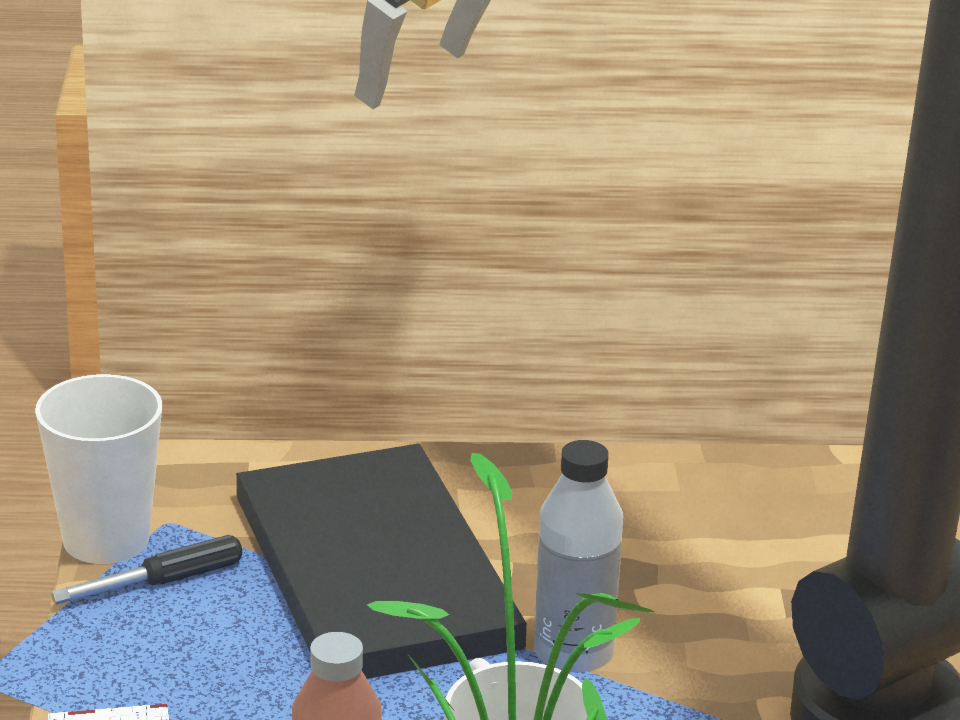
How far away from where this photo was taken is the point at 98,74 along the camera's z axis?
2076 millimetres

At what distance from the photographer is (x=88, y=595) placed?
1.80 meters

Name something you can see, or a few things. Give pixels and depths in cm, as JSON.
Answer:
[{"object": "box", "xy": [377, 552], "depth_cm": 183.1}, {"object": "cup", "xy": [101, 463], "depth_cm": 179.4}]

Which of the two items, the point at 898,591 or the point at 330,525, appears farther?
the point at 330,525

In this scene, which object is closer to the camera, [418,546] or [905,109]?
[418,546]

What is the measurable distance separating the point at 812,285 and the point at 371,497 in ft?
1.60

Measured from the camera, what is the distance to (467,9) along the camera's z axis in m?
1.96

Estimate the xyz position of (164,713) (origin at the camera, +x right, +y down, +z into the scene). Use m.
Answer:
(-0.197, 0.220, 1.666)

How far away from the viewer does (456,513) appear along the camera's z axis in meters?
1.87

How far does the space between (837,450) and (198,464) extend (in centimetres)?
47.6

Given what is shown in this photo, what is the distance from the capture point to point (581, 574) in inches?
67.64

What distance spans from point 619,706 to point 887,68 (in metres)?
0.62

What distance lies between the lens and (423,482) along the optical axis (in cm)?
190.7

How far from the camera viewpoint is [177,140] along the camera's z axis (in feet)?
6.91

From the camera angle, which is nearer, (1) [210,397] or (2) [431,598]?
(2) [431,598]

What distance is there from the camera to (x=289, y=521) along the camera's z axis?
186.0 centimetres

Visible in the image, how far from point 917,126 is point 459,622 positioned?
1.598 ft

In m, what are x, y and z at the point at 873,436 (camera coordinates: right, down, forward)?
(0.234, 0.045, 1.588)
